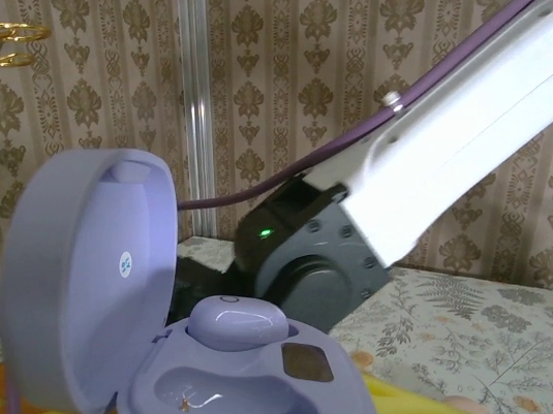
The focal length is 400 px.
Actual length of the seated earbud, please. 0.021 metres or so.
